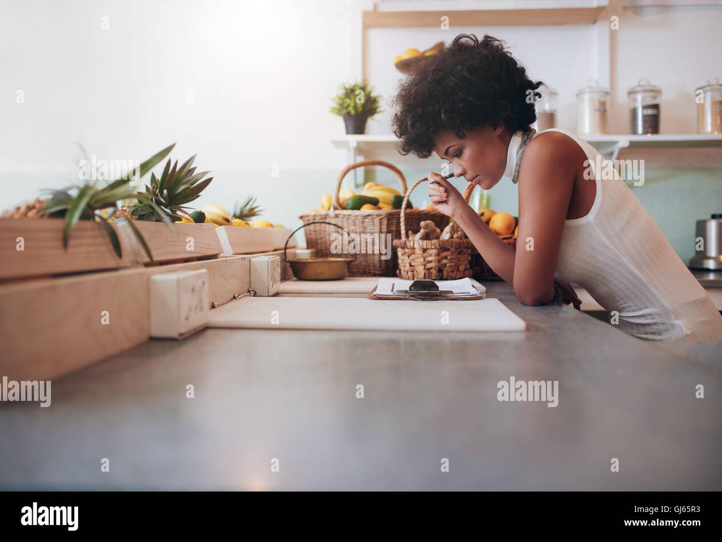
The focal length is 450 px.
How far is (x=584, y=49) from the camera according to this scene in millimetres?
2034

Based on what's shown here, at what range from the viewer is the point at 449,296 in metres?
0.92

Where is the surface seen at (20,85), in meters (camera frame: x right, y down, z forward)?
(-1.62, -0.88, 2.14)

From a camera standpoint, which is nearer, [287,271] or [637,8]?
[287,271]

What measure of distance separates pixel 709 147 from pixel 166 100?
250 centimetres

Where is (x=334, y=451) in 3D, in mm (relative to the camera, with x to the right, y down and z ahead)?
(-18, 125, 312)

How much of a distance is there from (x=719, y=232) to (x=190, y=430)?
219 cm

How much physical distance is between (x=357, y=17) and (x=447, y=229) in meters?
1.28

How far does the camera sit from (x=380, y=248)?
147cm

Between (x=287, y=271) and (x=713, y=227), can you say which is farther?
(x=713, y=227)

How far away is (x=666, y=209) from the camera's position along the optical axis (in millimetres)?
2060

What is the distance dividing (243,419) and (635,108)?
2.14m

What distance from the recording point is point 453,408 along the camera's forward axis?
370mm

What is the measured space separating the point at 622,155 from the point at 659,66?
17.3 inches

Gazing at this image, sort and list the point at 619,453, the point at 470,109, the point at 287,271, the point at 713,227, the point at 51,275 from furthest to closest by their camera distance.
the point at 713,227
the point at 287,271
the point at 470,109
the point at 51,275
the point at 619,453

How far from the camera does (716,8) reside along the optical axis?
6.59 feet

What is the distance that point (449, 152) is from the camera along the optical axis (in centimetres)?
111

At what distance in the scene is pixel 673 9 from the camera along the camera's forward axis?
2.02 metres

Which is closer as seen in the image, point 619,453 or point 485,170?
point 619,453

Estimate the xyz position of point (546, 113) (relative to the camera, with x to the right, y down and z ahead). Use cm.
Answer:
(76, -65, 185)

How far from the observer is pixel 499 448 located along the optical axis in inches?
12.3

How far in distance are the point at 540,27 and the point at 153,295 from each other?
2130mm

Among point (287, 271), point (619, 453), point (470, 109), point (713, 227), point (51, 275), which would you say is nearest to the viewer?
point (619, 453)
